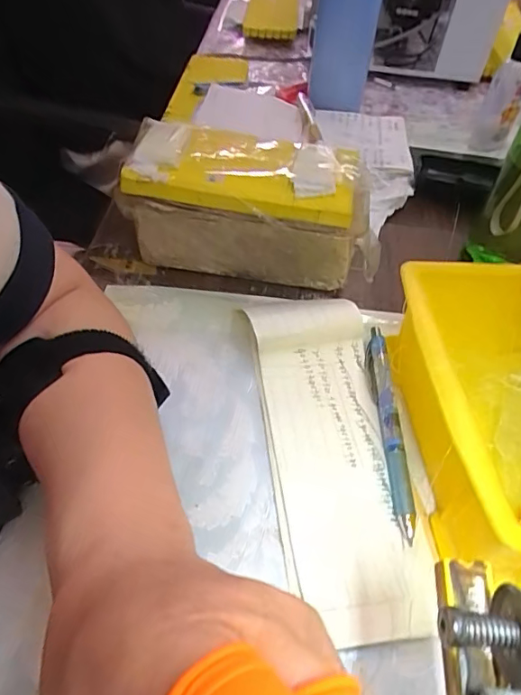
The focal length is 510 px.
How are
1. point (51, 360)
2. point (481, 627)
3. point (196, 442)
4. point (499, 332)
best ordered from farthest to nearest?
point (499, 332) → point (196, 442) → point (51, 360) → point (481, 627)

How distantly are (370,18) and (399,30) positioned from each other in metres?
0.189

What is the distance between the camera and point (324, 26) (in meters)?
0.589

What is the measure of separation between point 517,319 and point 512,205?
0.089 m

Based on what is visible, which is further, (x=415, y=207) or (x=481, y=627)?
(x=415, y=207)

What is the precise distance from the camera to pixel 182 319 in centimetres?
37.4

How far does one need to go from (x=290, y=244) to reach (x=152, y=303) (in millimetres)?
111

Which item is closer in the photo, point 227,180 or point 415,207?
point 227,180

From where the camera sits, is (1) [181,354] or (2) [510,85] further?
(2) [510,85]

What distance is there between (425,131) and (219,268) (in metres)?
0.389

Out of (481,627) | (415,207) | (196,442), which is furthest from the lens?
(415,207)

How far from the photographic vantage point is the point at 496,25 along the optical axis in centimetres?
55.8

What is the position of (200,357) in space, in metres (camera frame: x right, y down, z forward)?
(-0.041, 0.007, 0.349)

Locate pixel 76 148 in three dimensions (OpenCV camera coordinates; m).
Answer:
(-0.309, -0.333, 0.853)

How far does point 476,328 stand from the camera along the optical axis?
1.125 ft

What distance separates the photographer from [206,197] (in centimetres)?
33.7

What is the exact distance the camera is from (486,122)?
1.889ft

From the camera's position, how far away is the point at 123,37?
0.803 metres

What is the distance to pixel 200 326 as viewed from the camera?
37.1 cm

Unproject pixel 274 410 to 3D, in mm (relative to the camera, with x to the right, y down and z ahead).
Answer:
(9, 40, 325)

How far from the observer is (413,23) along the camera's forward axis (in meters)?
0.672

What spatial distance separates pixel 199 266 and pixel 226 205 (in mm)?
73

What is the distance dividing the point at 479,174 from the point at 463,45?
21.4 cm
